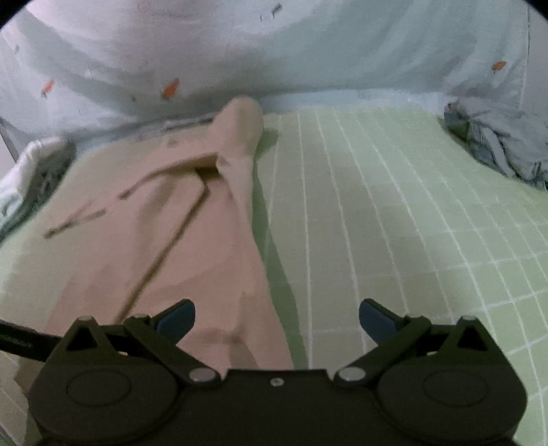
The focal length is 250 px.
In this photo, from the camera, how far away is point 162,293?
20.7 centimetres

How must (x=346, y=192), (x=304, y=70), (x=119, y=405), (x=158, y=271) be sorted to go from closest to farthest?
(x=119, y=405)
(x=158, y=271)
(x=346, y=192)
(x=304, y=70)

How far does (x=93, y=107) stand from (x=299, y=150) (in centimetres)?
59.8

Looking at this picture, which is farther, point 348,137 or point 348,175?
point 348,137

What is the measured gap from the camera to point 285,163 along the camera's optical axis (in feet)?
1.116

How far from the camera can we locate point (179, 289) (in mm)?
209

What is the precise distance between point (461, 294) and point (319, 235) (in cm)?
14.2

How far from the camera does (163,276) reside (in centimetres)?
22.1

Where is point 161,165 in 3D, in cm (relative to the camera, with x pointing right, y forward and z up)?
(-15.9, 31.1, 9.9)

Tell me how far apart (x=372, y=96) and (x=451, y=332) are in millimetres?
584

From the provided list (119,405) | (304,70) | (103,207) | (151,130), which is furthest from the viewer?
(151,130)

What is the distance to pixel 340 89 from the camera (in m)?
0.495

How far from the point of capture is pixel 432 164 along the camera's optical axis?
0.308 m

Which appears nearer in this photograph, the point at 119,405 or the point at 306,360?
the point at 119,405

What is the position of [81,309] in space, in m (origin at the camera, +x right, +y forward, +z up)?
(-0.204, 0.198, -0.074)

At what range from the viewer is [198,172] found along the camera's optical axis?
13.13 inches

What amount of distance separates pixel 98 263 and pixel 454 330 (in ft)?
1.064

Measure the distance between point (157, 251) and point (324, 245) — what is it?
166 millimetres

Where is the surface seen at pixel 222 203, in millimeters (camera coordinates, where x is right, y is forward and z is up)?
(-65, 289, 40)

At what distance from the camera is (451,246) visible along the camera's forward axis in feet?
0.669

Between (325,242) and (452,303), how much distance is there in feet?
0.412

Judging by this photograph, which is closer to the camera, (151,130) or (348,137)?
(348,137)

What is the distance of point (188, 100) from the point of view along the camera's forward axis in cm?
49.5
